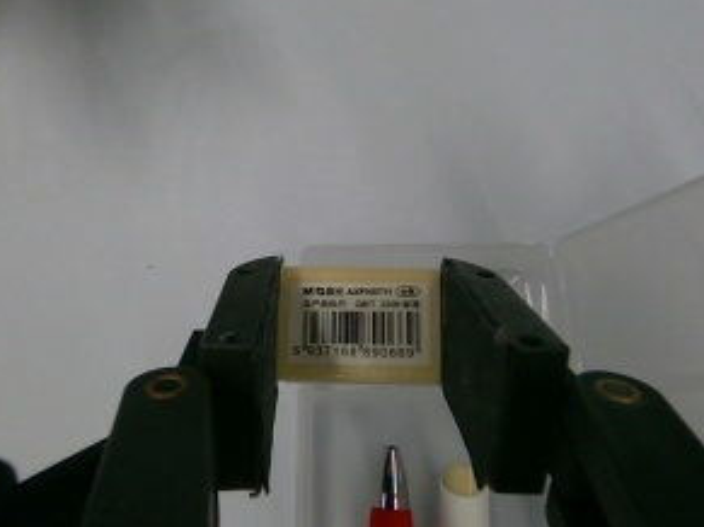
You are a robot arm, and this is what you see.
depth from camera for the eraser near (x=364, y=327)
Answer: 8.5 cm
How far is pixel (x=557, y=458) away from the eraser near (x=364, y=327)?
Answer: 3.2 cm
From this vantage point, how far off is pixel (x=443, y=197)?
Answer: 18.2 cm
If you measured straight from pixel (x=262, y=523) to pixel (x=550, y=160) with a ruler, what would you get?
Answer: 14.9 cm
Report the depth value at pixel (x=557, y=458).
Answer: 7.1 cm
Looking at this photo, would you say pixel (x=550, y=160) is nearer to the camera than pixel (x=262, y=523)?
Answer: no
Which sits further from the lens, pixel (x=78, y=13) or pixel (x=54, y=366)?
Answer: pixel (x=78, y=13)
